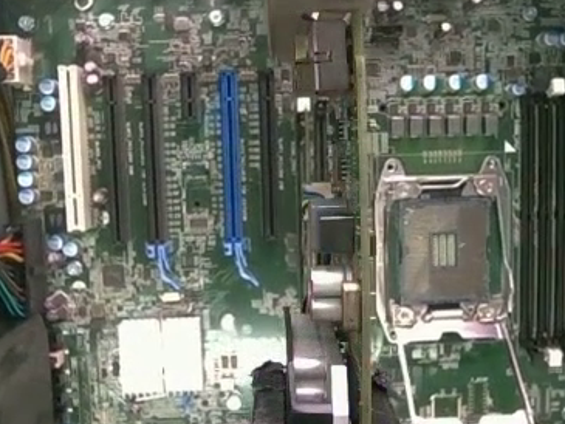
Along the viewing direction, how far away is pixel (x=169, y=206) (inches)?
Depth: 13.0 inches.
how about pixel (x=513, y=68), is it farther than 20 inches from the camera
no
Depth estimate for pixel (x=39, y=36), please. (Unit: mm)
It's 320 millimeters away.
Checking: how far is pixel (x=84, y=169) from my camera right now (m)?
The depth is 0.320 meters.
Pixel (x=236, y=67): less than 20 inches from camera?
yes
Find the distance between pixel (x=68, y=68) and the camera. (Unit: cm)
Roughly 30.9 centimeters.
